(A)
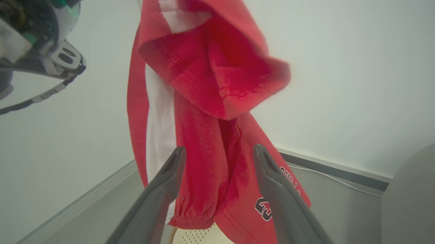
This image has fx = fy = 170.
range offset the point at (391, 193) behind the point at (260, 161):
0.316 m
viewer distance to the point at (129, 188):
0.804 m
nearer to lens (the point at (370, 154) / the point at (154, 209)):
the point at (154, 209)
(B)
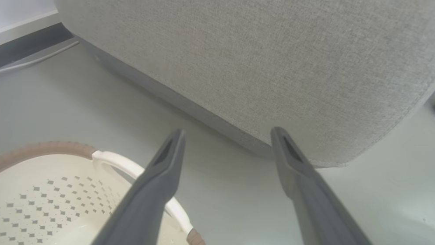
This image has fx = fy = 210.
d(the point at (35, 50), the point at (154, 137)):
0.372 m
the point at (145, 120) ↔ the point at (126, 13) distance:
0.205 m
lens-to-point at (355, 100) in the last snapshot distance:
0.195 m
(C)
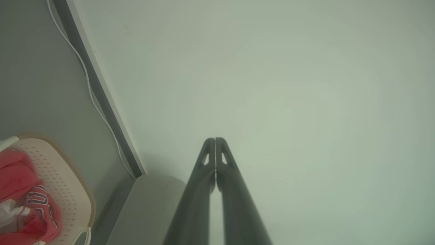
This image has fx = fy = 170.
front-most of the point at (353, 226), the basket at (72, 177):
the basket at (72, 177)
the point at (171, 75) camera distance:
0.629 m
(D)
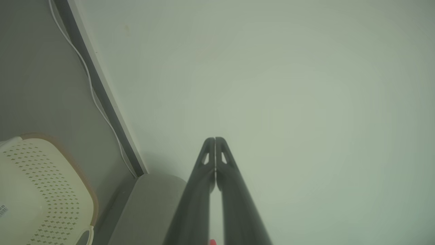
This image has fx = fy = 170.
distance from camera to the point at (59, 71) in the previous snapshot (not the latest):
0.524 m
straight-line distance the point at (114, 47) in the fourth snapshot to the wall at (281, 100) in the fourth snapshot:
0.640 m
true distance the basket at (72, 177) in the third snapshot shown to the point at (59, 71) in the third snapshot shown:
0.361 m
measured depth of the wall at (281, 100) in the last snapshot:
0.649 m
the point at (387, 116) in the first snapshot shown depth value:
0.468 m
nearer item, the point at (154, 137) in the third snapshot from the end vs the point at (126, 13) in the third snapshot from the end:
the point at (126, 13) in the third snapshot from the end
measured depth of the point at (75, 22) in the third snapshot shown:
0.540 m
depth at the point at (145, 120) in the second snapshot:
0.431 m
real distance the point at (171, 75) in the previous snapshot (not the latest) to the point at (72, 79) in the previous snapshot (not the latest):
0.341 m
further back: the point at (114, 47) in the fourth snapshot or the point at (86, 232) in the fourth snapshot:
the point at (114, 47) in the fourth snapshot
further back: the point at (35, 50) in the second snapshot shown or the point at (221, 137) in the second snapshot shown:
the point at (35, 50) in the second snapshot shown
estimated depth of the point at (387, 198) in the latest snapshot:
0.929 m
